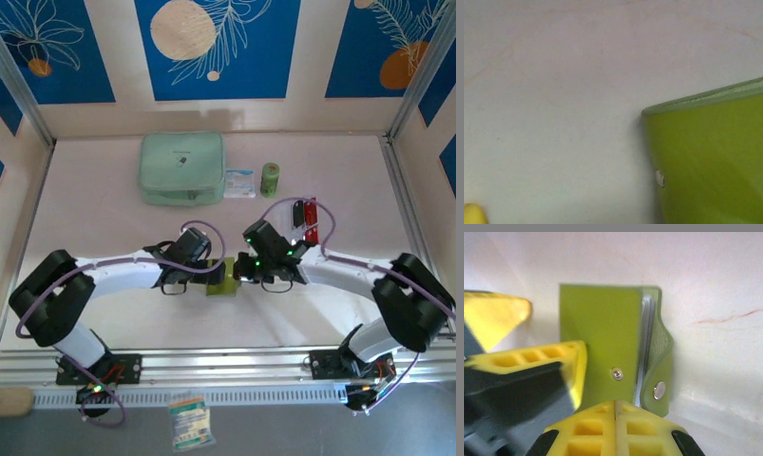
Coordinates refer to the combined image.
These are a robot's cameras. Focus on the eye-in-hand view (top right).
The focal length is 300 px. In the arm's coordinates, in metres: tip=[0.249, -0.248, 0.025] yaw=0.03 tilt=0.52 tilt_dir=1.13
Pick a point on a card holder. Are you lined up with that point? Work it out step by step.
Card holder: at (749, 168)
Spot straight below the gripper: (625, 208)
Error right in the image ≈ 0.040 m
Error up in the image ≈ 0.014 m
Image right, in the arm's axes = (cos(yaw), sin(yaw)) = (cos(0.03), sin(0.03)) = (1.000, 0.030)
Image up, in the arm's axes = (-sin(yaw), cos(yaw)) = (-0.030, 1.000)
Move = error right × image right + error up × image up = 0.040 × (1.000, 0.030) + 0.014 × (-0.030, 1.000) = (0.040, 0.015) m
Target = tip + move = (0.249, -0.248) + (0.040, 0.015) = (0.289, -0.233) m
Length of the move = √(0.040² + 0.015²) = 0.043 m
Lined up (within 0.02 m)? 0.043 ≥ 0.02, so no
